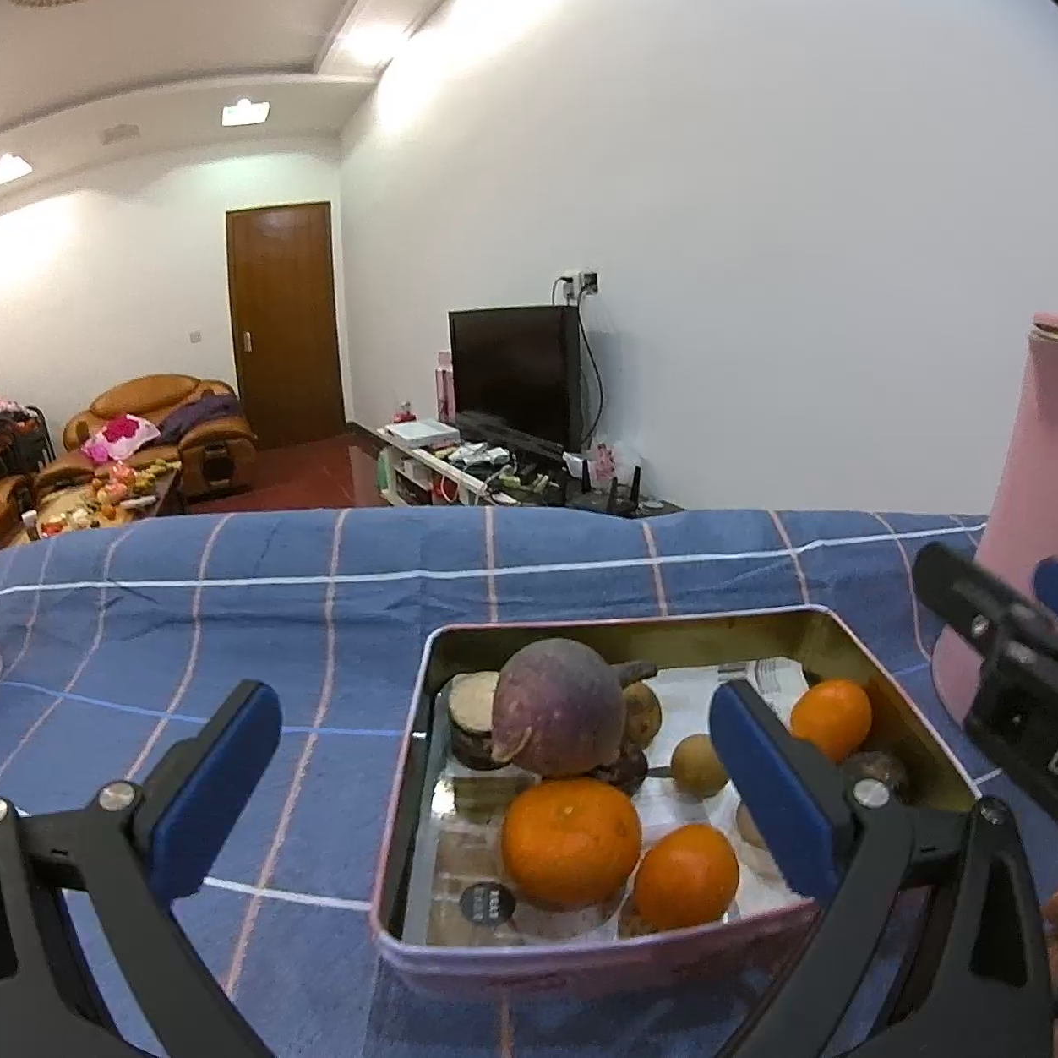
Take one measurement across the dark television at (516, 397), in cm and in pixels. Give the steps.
True size ≈ 47.2 cm
Edges: (514, 308), (518, 447)
Size in the image = √((518 − 514)² + (447 − 308)²) = 139 px
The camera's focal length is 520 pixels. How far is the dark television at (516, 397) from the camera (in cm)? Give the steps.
Distance = focal length × true size / size in the image = 520 × 47.2 / 139 = 176.6 cm
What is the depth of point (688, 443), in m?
1.297
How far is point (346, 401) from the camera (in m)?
4.229
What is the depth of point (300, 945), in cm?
12.6
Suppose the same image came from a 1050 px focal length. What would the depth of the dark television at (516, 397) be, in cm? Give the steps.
Distance = focal length × true size / size in the image = 1050 × 47.2 / 139 = 356.5 cm
